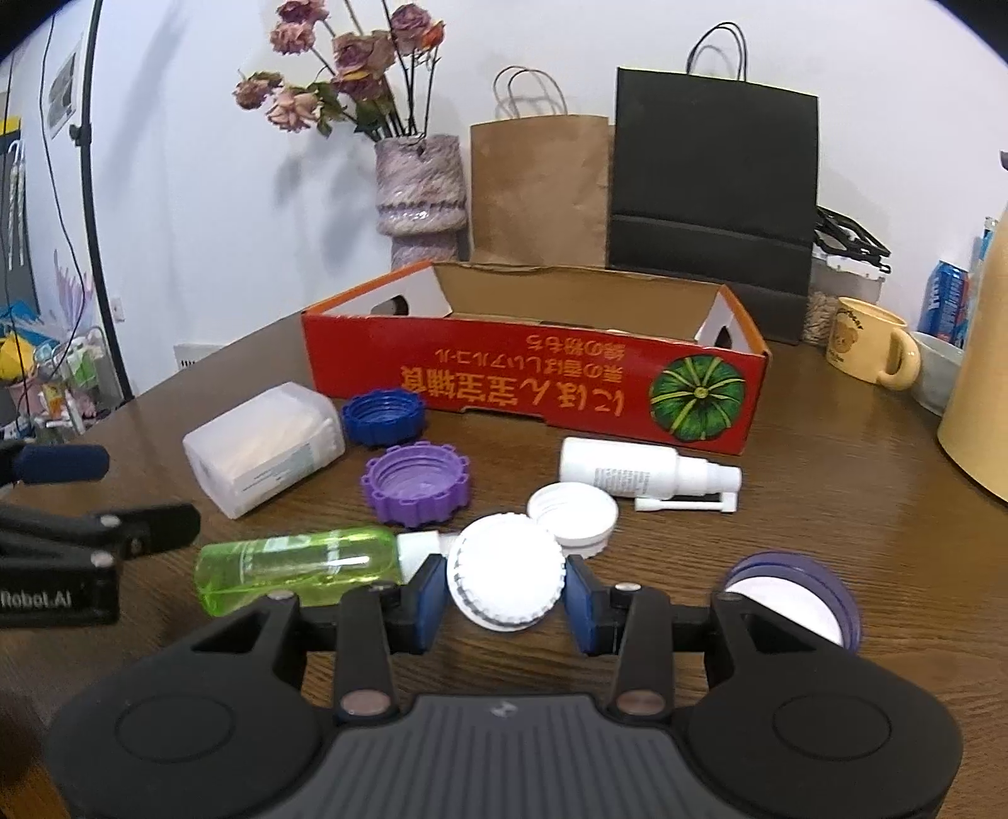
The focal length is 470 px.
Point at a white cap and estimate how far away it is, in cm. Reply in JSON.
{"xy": [505, 564], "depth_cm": 13.9}
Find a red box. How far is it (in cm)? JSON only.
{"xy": [642, 356], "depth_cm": 26.6}
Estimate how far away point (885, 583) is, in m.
0.179
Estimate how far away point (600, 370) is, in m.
0.280
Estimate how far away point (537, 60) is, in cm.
50.7
